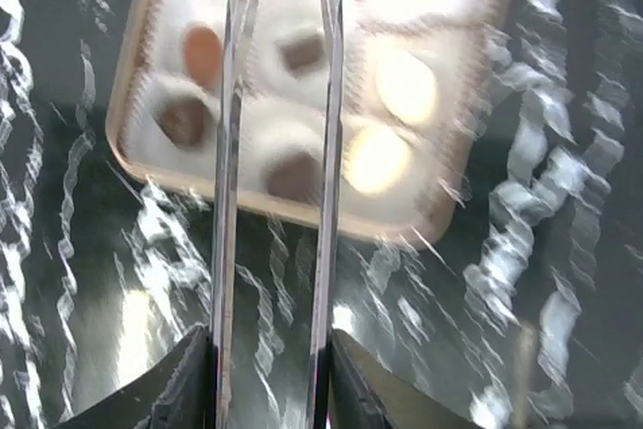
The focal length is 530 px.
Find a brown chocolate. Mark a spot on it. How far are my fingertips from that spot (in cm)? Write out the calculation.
Where the fingertips would meet: at (267, 340), depth ≈ 14.9 cm
Brown chocolate: at (182, 120), depth ≈ 31.6 cm
Forward = object depth − fingertip depth = 31.6 − 14.9 = 16.7 cm
Right of the fingertips ≈ -5.3 cm
Down from the fingertips ≈ -11.0 cm
Total distance = √(forward² + right² + down²) = √(16.7² + (-5.3)² + (-11.0)²) = 20.7 cm
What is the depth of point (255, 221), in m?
0.34
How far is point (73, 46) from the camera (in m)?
0.34
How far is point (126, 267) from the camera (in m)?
0.35
